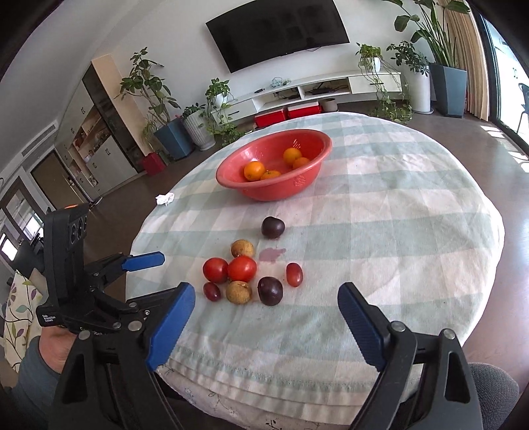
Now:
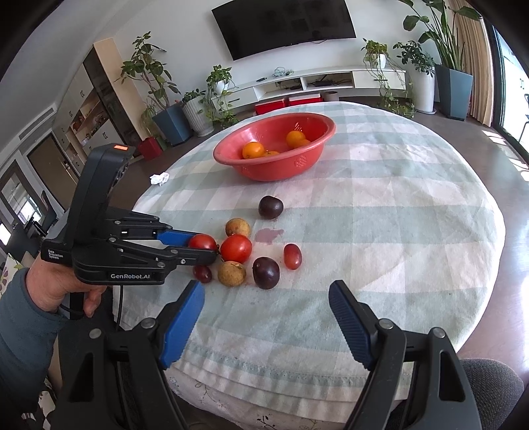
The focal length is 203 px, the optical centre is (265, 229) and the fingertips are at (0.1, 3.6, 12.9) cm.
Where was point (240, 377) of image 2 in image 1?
[249, 386]
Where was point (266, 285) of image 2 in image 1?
[271, 302]
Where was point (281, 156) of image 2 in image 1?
[280, 178]
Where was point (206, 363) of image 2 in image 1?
[218, 374]
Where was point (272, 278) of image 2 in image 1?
[276, 295]
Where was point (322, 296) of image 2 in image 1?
[323, 311]
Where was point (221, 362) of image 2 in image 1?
[232, 373]
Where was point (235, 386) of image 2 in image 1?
[245, 394]
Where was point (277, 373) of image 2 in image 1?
[283, 382]
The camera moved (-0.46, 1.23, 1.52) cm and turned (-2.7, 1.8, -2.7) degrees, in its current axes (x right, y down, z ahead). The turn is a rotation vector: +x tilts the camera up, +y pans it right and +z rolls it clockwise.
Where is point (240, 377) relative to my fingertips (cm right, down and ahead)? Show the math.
Same point in image 1: (249, 386)
Lens distortion: too large to triangulate
Estimated depth ≈ 13.2 cm
Right of the camera ≈ -2.0 cm
Down from the camera ≈ 12.0 cm
From the fingertips = (right, down, depth) - fingertips = (-2.0, 12.0, 13.2) - (0.1, 3.6, 12.9) = (-2.1, 8.4, 0.3) cm
Would the fingertips close on that exact spot? no
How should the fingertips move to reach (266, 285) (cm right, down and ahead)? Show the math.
Same point in image 1: (271, 302)
Lens distortion: small
Corrected for the turn = (271, 302) rotated by (2.7, -1.8, 2.7) degrees = (261, 291)
Shift in y = 291 - 285 = 6 px, too small to triangulate
Estimated depth ≈ 17.9 cm
Right of the camera = (x - centre x) × depth / focal length = (266 - 265) × 17.9 / 203 = 0.1 cm
Down from the camera = (y - centre y) × depth / focal length = (285 - 229) × 17.9 / 203 = 4.9 cm
From the fingertips = (right, down, depth) - fingertips = (0.1, 4.9, 17.9) - (0.1, 3.6, 12.9) = (0.0, 1.3, 5.0) cm
Would the fingertips close on that exact spot? no
